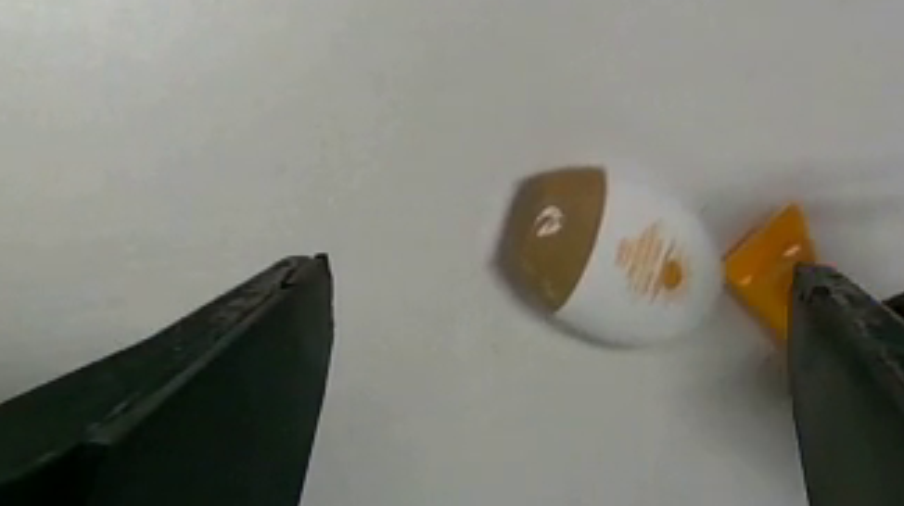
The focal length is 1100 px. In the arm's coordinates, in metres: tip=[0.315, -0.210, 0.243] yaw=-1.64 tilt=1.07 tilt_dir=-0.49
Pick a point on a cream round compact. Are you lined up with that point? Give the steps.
Cream round compact: at (618, 259)
Going straight down, the gripper lands at: (141, 238)
Error right in the image ~ 0.160 m
Error up in the image ~ -0.009 m
Image right, in the arm's axes = (cos(yaw), sin(yaw)) = (cos(-1.64), sin(-1.64)) = (-0.069, -0.998)
Image up, in the arm's axes = (-sin(yaw), cos(yaw)) = (0.998, -0.069)
Move = error right * image right + error up * image up = 0.160 * (-0.069, -0.998) + (-0.009) * (0.998, -0.069) = (-0.020, -0.159) m
Goal = tip + move = (0.315, -0.210) + (-0.020, -0.159) = (0.295, -0.369) m
Length of the move = sqrt((-0.020)**2 + (-0.159)**2) = 0.160 m
Lined up (within 0.02 m)? 0.160 >= 0.02, so no
